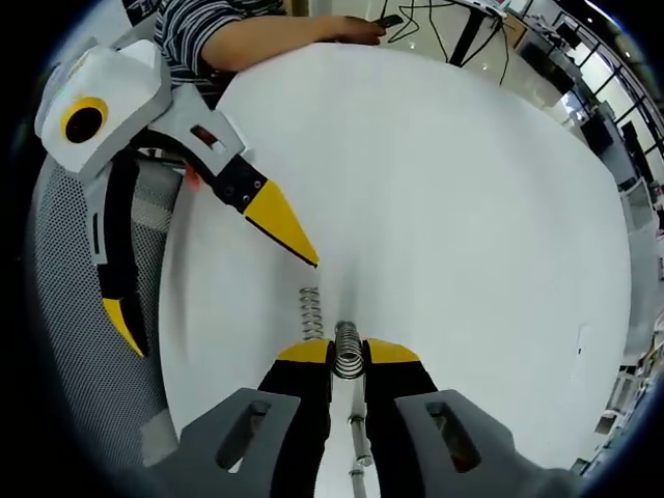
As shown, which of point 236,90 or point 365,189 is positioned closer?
point 365,189

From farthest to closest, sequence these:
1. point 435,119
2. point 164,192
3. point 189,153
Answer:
point 435,119, point 164,192, point 189,153

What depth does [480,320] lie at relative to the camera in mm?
165

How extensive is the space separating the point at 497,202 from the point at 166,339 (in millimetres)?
369

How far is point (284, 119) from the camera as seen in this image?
0.20 meters

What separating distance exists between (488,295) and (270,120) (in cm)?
28.3

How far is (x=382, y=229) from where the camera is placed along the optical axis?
0.588 feet

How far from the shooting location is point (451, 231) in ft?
0.59

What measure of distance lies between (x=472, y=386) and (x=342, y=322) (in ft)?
0.48

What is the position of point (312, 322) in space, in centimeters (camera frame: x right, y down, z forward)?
(-2.1, 5.8, 16.1)

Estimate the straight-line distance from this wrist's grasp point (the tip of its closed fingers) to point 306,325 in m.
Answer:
0.05

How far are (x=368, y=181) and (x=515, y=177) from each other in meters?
0.19

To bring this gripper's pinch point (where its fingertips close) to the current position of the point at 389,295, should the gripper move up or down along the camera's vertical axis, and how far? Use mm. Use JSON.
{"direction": "up", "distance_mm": 23}

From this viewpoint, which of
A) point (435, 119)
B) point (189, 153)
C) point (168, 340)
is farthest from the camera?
point (435, 119)

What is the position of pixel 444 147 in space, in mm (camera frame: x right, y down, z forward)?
(113, -106, 201)

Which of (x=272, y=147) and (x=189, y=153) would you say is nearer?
(x=189, y=153)

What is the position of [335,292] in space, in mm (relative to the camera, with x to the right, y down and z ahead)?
(-3, 35, 168)

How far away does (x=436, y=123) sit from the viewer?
0.21 m

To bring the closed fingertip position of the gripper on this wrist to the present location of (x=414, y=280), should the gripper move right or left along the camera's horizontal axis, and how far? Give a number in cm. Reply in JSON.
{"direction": "right", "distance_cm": 5.7}

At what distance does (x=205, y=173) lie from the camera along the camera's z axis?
9.0cm

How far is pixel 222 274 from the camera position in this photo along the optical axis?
0.17 meters

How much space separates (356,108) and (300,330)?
0.23 metres

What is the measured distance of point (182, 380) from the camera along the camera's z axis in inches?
5.63

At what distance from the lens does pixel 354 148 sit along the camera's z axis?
0.641 feet

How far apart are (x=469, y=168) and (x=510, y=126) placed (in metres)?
0.16

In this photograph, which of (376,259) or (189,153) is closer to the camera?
(189,153)

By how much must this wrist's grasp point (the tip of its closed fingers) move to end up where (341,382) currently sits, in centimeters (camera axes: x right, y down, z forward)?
(-0.2, 4.7, 2.7)
